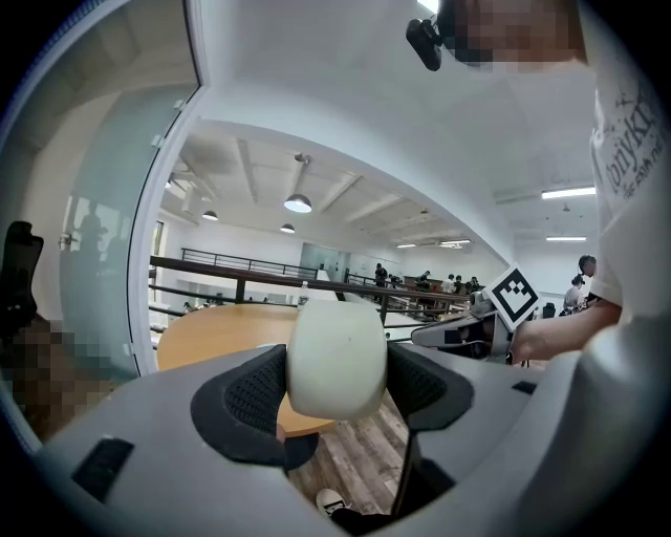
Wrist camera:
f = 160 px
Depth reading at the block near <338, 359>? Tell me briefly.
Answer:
From the viewpoint of this photo, the block near <338, 359> is 0.07m away.
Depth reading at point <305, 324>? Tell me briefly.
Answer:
From the viewpoint of this photo, point <305, 324> is 0.08m away.
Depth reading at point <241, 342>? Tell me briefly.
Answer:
From the viewpoint of this photo, point <241, 342> is 0.56m away.
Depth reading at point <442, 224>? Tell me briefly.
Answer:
From the viewpoint of this photo, point <442, 224> is 4.89m away.
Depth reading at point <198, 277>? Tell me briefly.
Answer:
From the viewpoint of this photo, point <198, 277> is 4.83m away.
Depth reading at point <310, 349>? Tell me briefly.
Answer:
From the viewpoint of this photo, point <310, 349> is 0.07m away.
